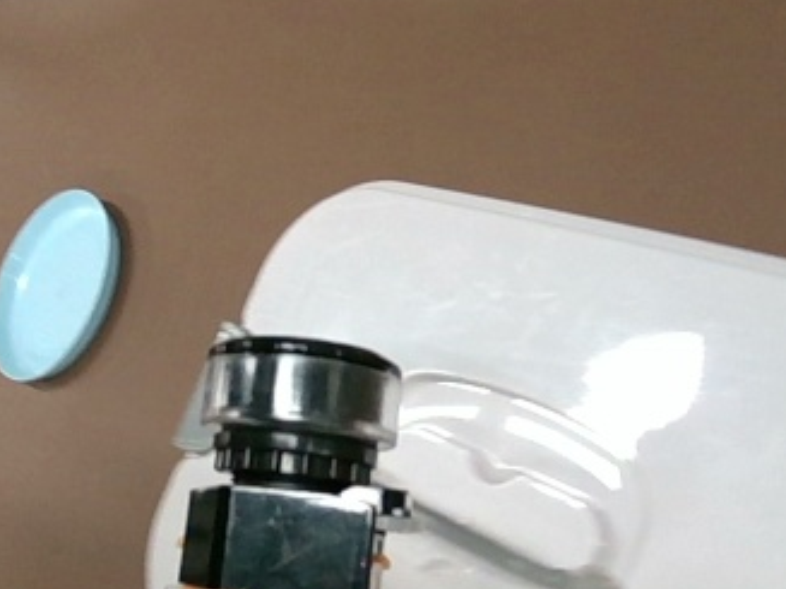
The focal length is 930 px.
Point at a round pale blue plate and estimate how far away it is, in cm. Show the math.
Pixel: (58, 280)
Edge pixels: (9, 378), (99, 199)
Size in the image = √((99 - 9)² + (378 - 199)²) = 200 px
Actual size ≈ 18.6 cm
Distance from the camera = focal length × actual size / size in the image = 930 × 18.6 / 200 = 86.5 cm
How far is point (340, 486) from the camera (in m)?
0.152
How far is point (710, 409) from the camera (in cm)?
29.2
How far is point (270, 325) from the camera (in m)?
0.429
